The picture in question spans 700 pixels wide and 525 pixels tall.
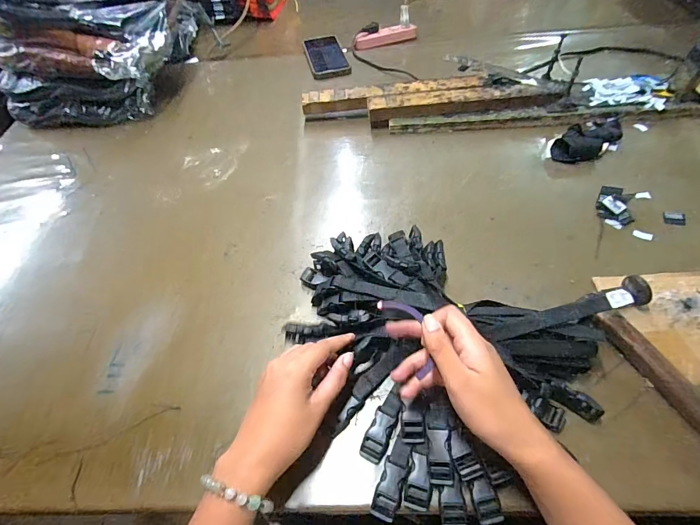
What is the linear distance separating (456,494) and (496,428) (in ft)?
0.28

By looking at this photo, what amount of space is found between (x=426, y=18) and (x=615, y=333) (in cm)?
125.0

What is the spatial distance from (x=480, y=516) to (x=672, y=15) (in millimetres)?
1253

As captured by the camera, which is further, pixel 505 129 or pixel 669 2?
pixel 669 2

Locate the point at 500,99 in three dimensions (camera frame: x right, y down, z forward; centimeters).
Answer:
(25.0, -27.0, 60.5)

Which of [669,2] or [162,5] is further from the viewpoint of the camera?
[669,2]

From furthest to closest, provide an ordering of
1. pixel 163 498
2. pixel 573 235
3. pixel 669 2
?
pixel 669 2 → pixel 573 235 → pixel 163 498

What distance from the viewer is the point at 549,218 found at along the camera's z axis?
492mm

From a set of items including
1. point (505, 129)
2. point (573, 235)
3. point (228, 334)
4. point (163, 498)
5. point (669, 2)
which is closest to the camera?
point (163, 498)

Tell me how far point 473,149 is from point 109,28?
2.089ft

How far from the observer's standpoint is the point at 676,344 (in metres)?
0.38

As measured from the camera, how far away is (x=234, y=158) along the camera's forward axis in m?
0.99

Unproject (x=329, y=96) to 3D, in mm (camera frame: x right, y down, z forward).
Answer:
(-35, -291, 640)

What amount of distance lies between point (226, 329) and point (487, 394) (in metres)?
0.29

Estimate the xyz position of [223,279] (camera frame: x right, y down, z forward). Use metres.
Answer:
(-0.160, 0.021, 0.460)

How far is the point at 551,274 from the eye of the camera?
0.44m

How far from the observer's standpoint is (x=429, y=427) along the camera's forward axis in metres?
0.32

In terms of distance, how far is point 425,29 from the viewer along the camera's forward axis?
126.0 cm

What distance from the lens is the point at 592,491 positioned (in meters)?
0.25

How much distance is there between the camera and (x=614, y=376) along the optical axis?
0.36 m

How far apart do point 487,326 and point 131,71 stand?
2.304ft

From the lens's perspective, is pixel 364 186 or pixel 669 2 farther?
pixel 669 2

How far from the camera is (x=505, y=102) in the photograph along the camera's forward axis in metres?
0.61
